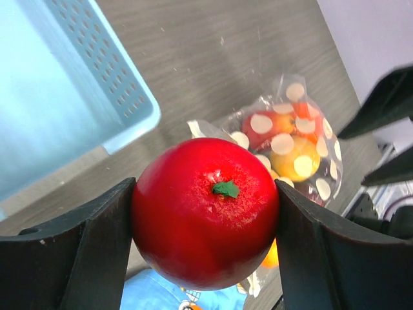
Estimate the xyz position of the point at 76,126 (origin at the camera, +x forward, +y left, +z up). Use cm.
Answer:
(27.3, 14.1, 3.2)

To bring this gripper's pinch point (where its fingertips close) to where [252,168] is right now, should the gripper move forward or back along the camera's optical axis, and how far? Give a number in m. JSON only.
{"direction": "back", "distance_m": 0.032}

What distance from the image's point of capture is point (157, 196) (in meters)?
0.106

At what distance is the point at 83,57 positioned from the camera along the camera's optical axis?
0.278 metres

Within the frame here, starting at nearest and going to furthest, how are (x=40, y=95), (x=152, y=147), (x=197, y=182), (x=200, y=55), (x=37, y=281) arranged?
(x=37, y=281) → (x=197, y=182) → (x=40, y=95) → (x=152, y=147) → (x=200, y=55)

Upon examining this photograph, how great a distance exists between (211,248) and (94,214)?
0.151 ft

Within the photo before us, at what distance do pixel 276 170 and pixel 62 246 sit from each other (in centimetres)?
29.5

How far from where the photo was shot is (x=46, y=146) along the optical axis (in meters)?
0.256

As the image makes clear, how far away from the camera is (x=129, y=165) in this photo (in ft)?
0.986

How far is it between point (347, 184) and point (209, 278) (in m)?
0.525

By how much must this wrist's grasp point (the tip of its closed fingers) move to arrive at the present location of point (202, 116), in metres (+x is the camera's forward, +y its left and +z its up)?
(0.215, 0.004, 0.075)

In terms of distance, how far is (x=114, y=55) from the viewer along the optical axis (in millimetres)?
236

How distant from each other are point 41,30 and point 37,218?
0.645ft

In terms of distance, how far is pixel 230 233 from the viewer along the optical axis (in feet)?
0.331

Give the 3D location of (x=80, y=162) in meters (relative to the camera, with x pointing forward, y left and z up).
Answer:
(0.197, 0.099, -0.005)

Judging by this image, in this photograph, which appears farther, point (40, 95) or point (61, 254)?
point (40, 95)

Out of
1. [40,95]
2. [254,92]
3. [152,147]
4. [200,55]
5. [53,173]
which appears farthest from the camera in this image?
[254,92]

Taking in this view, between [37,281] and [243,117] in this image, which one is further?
[243,117]

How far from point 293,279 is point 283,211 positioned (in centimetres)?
2.9

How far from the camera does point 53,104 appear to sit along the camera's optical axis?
0.867 feet

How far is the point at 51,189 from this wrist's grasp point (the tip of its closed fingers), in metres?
0.117

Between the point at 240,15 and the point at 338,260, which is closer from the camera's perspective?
the point at 338,260

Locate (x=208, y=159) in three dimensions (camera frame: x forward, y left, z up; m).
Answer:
(0.111, -0.001, -0.002)

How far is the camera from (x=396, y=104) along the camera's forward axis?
0.693ft

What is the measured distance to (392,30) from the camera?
54.9 cm

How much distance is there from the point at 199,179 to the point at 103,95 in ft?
0.760

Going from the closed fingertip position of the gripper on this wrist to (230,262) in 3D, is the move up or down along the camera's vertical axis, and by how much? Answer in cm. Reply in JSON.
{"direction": "down", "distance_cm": 2.6}
